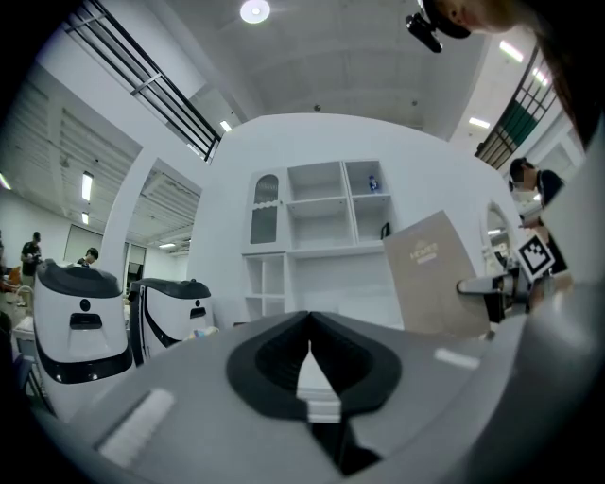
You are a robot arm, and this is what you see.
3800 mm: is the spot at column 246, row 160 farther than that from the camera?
no
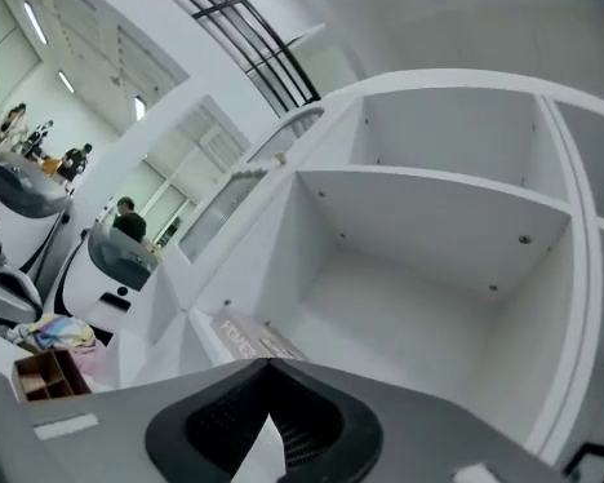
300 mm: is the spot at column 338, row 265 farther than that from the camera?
yes
